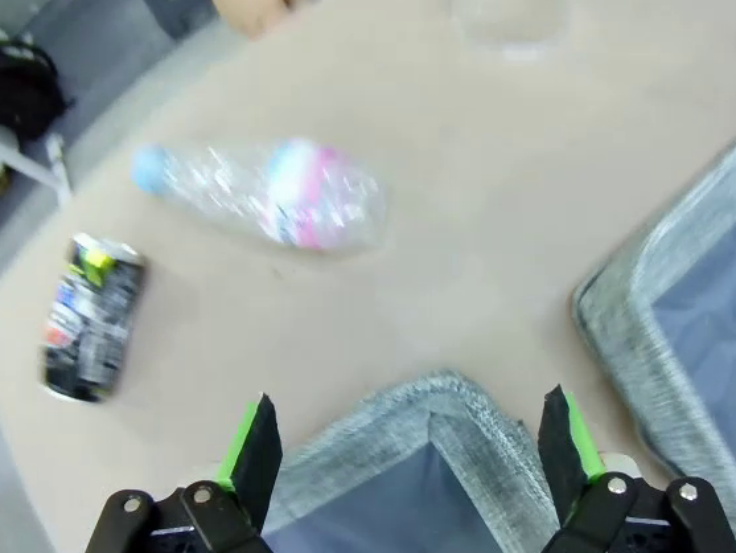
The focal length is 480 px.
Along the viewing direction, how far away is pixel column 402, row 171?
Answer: I'd estimate 29.5 cm.
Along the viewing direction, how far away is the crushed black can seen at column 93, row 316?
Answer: I'd estimate 28.9 cm.
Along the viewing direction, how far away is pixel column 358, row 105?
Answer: I'd estimate 30.9 cm.
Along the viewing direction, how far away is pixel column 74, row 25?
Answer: I'd estimate 167.5 cm.
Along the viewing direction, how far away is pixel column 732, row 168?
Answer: I'd estimate 17.1 cm.
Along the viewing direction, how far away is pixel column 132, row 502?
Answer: I'd estimate 8.8 cm.
